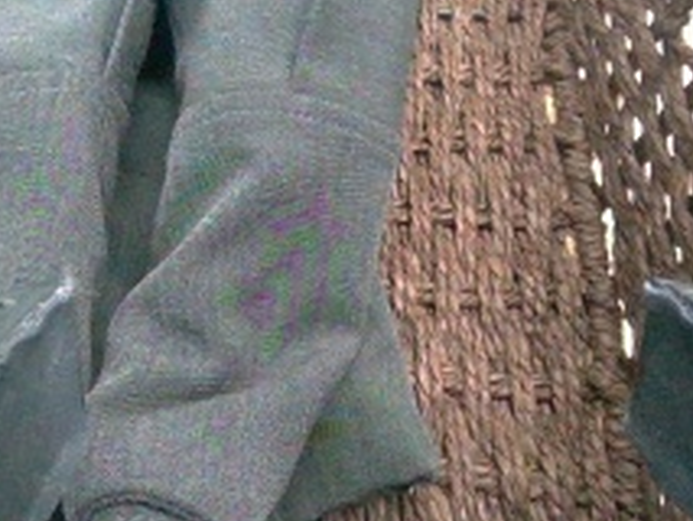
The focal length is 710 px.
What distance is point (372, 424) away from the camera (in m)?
0.172

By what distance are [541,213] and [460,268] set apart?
0.033 metres

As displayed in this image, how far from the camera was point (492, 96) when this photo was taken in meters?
0.244

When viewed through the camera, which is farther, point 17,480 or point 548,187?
point 548,187

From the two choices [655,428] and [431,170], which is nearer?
[655,428]

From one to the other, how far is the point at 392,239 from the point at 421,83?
0.061 metres

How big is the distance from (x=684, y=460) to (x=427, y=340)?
116mm

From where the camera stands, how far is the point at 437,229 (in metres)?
0.221

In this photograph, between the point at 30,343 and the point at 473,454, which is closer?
the point at 30,343

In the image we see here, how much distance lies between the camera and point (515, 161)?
0.766 feet

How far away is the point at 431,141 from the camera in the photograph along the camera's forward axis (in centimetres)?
23.5

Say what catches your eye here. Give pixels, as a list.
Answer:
- cloth [258, 213]

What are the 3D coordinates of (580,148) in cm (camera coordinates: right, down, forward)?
(7.6, -3.6, 23.7)

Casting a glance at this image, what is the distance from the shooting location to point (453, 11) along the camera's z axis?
25.9cm

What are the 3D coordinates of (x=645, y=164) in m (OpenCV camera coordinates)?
(0.091, -0.029, 0.223)

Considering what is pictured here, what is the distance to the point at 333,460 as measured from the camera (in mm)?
168

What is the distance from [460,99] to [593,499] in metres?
0.132

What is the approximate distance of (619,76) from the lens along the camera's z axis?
24.0 cm
